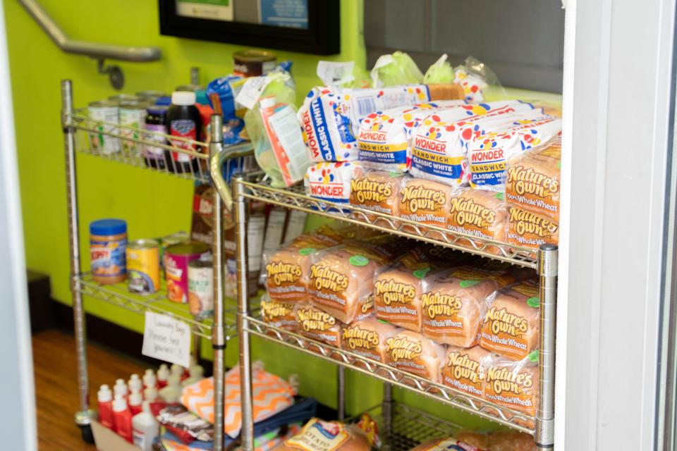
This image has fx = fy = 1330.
I need to know which of the nature's own bread bag at column 513, row 320 and the canned food can at column 181, row 268 is farther from the camera.
Options: the canned food can | the nature's own bread bag
the canned food can
Compute the depth of the plastic container with lid in camera coordinates.
Options: 4.15m | 2.82m
2.82m
Could you estimate how far the plastic bottle at column 184, row 129 is from the camera?
Options: 2.60m | 4.13m | 6.58m | 1.63m
2.60m
How far does point column 379, row 134 lie from the point of view of this shot?
Options: 6.63m | 1.24m | 3.80m | 2.17m
2.17m
Which has the lower depth value, point column 657, row 173 or point column 197, row 299?
Options: point column 657, row 173 | point column 197, row 299
point column 657, row 173
Tell me the distance from the camera to point column 400, row 120.
Options: 2.17m | 0.88m | 1.38m | 0.56m
2.17m
I need the actual distance from the plastic bottle at column 184, row 129 to the canned food can at column 181, row 268, not the on-screen one.
Options: 0.30m | 0.55m
0.30m
